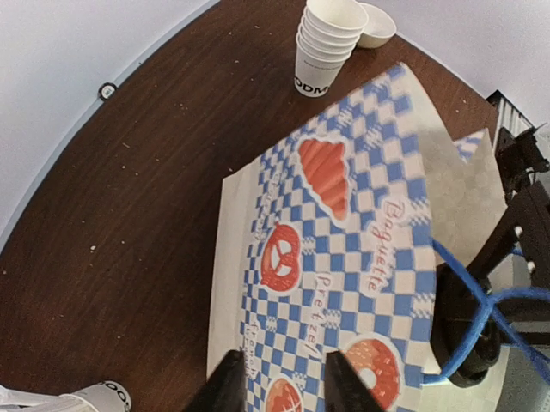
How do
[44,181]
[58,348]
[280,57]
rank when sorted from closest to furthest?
[58,348] → [44,181] → [280,57]

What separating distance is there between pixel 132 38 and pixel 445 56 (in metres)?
0.735

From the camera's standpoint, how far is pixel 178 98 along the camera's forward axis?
457 mm

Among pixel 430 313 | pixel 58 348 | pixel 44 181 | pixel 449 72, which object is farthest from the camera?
pixel 449 72

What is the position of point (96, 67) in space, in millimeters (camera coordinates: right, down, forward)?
(-340, -269, 406)

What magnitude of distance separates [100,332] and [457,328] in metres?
0.450

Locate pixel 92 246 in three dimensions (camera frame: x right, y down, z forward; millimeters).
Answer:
(-296, 50, 382)

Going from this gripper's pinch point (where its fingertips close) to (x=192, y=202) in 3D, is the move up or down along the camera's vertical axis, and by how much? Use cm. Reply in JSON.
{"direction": "up", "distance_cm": 7.0}

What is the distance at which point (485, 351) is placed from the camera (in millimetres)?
135

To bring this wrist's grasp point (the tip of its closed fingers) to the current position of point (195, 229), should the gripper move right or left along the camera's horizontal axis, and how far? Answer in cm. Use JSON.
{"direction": "left", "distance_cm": 12.8}

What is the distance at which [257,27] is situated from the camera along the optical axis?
1.696 feet

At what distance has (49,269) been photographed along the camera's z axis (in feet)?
1.191

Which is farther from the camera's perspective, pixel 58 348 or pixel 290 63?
pixel 290 63

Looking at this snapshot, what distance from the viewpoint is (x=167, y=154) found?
43.0 centimetres

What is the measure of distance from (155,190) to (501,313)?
1.442ft

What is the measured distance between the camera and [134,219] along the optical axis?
401 mm

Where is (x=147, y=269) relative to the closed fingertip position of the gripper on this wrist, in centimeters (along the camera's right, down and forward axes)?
(-19.9, 2.8, 29.3)

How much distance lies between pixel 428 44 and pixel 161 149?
685mm

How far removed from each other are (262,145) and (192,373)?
0.365m

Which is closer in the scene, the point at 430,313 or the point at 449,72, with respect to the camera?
the point at 430,313

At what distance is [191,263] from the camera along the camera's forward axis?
1.302 feet

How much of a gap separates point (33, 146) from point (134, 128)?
0.198 meters

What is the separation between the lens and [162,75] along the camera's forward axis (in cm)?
46.6

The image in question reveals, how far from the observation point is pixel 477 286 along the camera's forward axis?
12.2cm

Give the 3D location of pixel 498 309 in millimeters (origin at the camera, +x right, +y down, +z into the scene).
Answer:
(108, 47, 112)

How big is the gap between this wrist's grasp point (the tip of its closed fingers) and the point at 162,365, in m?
0.356

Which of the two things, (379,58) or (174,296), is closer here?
(174,296)
